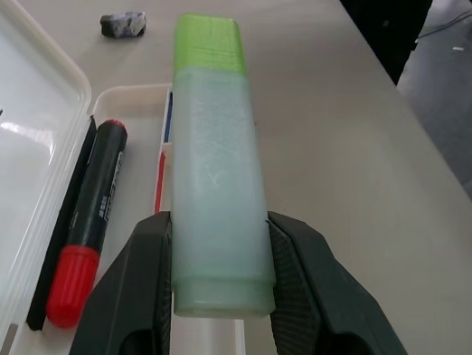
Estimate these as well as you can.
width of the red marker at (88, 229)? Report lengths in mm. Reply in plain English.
Looks like 18 millimetres.
